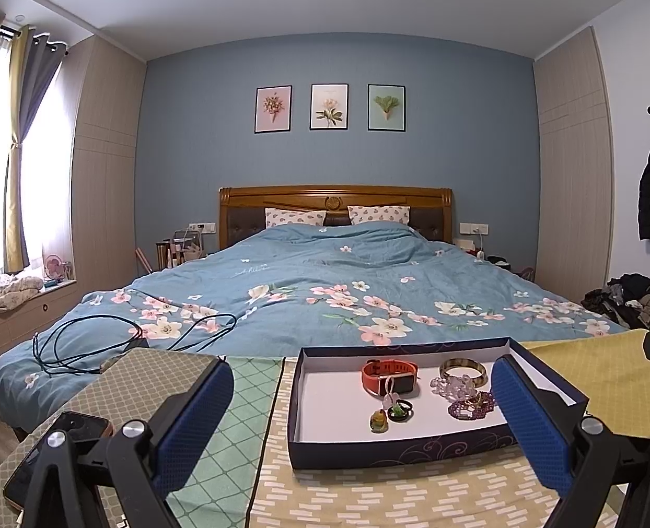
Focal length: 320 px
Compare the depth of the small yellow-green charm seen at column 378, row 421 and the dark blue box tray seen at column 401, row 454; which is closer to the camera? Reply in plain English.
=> Pretty sure it's the dark blue box tray.
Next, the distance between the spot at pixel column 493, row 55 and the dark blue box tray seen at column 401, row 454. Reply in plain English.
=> Somewhere around 312.1cm.
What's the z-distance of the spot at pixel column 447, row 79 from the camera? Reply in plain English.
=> Close to 222.7cm.
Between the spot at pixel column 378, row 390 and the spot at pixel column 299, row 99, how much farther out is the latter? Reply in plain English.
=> The spot at pixel column 299, row 99 sits 202.0cm further back.
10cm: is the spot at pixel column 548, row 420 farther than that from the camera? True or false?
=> false
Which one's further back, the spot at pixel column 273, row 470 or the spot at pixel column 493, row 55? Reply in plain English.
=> The spot at pixel column 493, row 55 is farther.
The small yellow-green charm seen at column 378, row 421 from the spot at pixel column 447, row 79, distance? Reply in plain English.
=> That's roughly 274.7cm.
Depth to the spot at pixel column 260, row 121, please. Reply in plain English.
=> 240.8cm from the camera.
